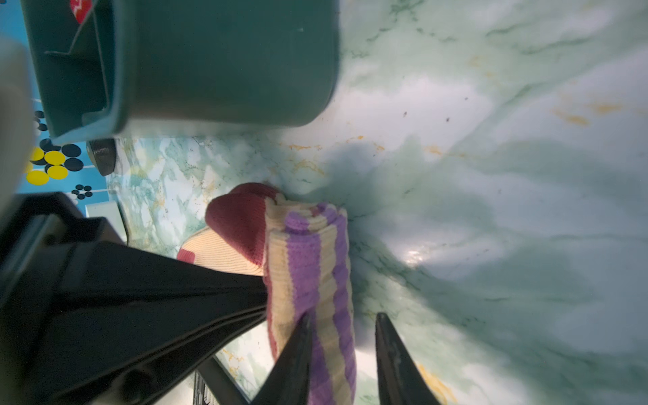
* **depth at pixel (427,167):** 9.6 cm
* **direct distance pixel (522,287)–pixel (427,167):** 5.3 cm
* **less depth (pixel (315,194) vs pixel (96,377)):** Pixel (96,377)
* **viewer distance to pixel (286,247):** 8.0 cm
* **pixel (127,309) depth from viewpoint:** 7.7 cm
